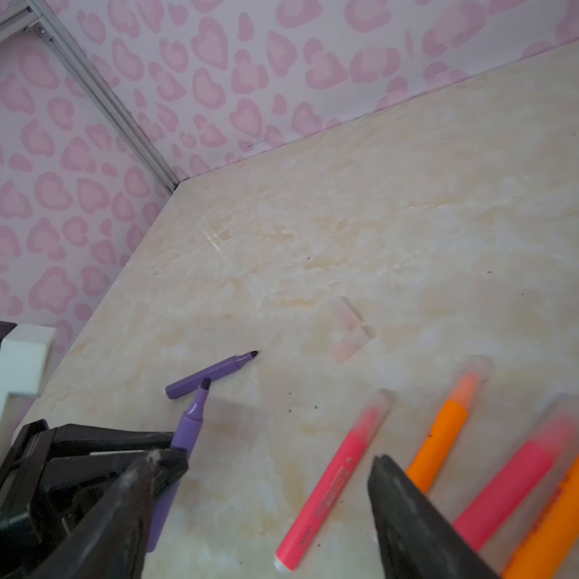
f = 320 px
Q: If the camera were pointing due north, would the pink-red pen at (298, 539) be west or east of the orange pen at (546, 545)? Format: JSON
A: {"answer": "west"}
Q: If the two objects were slid sideways until they lined up along the camera's line of sight, which would be blocked from view, the pink-red pen at (298, 539) or the purple pen at (231, 365)? Format: JSON
A: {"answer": "the purple pen"}
Q: Suppose the pink-red pen at (298, 539) gets towed away from the orange pen at (546, 545). Which side of the pink-red pen at (298, 539) is at the back, left or right? Format: JSON
A: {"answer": "right"}
Q: Does the purple pen at (231, 365) fail to be nearer the lens than the pink-red pen at (298, 539)? Format: JSON
A: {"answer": "yes"}
